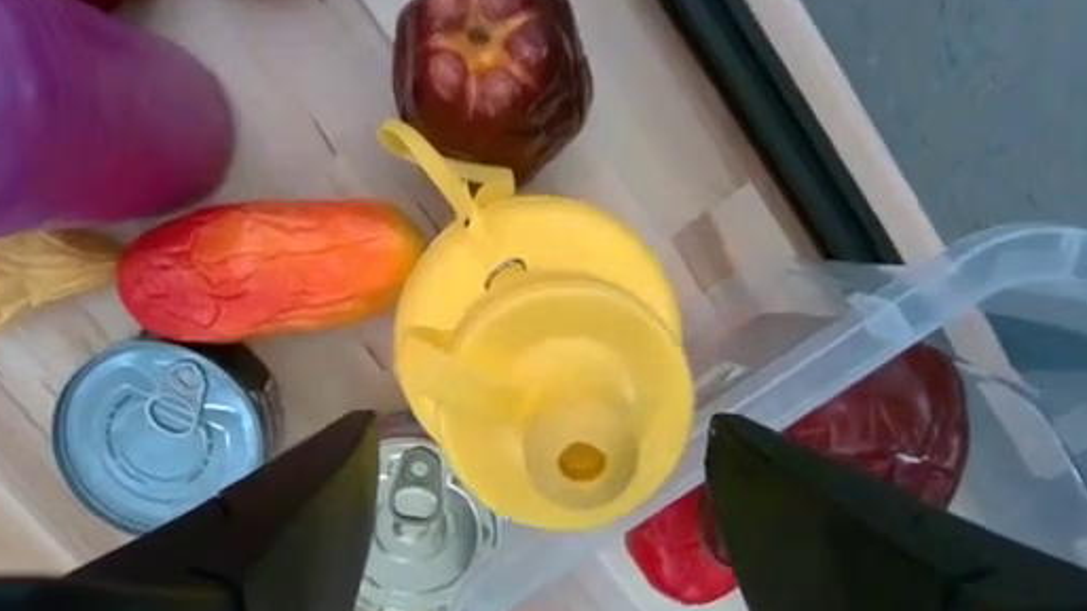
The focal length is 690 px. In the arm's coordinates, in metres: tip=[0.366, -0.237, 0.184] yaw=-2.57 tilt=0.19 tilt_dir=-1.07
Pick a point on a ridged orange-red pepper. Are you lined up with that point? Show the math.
Ridged orange-red pepper: at (273, 269)
Going straight down, the gripper lands at: (539, 421)
Offset right in the image: about -0.082 m
Offset up in the image: about 0.015 m
Image right, in the arm's axes = (cos(yaw), sin(yaw)) = (cos(-2.57), sin(-2.57)) = (-0.841, -0.541)
Image up, in the arm's axes = (-sin(yaw), cos(yaw)) = (0.541, -0.841)
Move = offset right * image right + offset up * image up = -0.082 * (-0.841, -0.541) + 0.015 * (0.541, -0.841) = (0.077, 0.032) m
Goal = tip + move = (0.366, -0.237) + (0.077, 0.032) = (0.443, -0.205) m
Length of the move = sqrt(0.077^2 + 0.032^2) = 0.083 m
Lined up (within 0.02 m)? 0.083 >= 0.02, so no
